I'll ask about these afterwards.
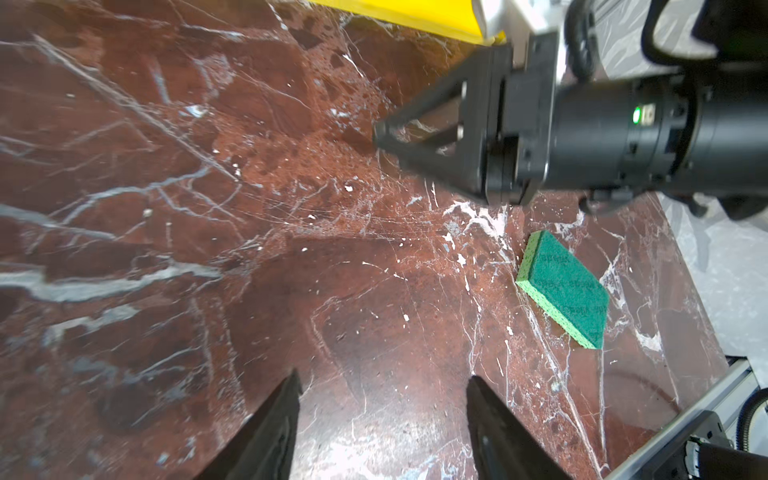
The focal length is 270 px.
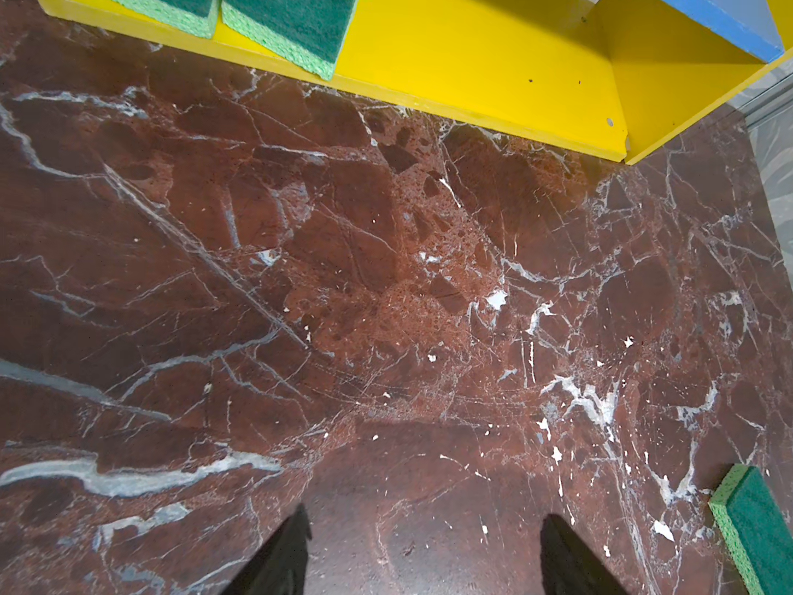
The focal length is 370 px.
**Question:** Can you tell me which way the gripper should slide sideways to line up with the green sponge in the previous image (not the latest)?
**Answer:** right

